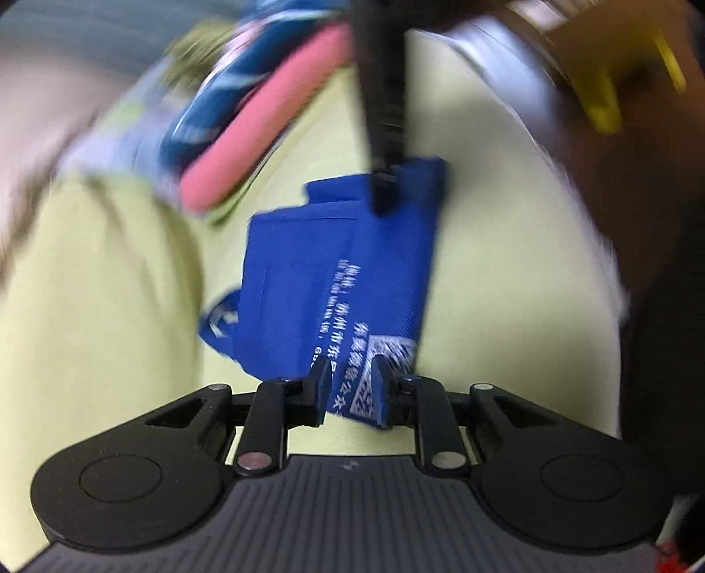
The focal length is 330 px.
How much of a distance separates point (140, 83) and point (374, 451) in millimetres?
997

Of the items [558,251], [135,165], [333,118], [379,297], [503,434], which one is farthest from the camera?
[135,165]

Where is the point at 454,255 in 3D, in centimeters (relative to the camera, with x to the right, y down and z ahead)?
(5.7, -1.9, 18.1)

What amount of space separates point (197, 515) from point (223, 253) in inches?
21.64

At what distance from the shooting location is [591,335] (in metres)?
0.120

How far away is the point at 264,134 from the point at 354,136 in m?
0.237

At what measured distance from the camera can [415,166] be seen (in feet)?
0.675

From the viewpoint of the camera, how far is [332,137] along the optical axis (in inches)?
13.56

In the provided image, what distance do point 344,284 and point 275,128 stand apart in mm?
386

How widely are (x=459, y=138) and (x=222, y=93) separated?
16.26 inches

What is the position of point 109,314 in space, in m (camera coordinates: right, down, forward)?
(-0.367, 0.037, 0.395)

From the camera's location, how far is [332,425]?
0.217 m

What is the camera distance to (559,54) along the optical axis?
29.6cm

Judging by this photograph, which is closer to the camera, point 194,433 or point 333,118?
point 194,433

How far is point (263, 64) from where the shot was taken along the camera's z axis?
385mm

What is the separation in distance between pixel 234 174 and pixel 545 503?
0.591m

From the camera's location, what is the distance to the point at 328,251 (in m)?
0.215

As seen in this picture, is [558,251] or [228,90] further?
[228,90]

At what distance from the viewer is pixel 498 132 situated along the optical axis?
0.185 m

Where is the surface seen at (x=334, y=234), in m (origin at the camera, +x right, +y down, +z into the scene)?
(-0.013, -0.037, 0.218)

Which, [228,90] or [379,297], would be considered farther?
[228,90]

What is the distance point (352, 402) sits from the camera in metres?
0.175

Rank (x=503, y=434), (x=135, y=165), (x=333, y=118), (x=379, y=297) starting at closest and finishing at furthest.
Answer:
(x=503, y=434) < (x=379, y=297) < (x=333, y=118) < (x=135, y=165)
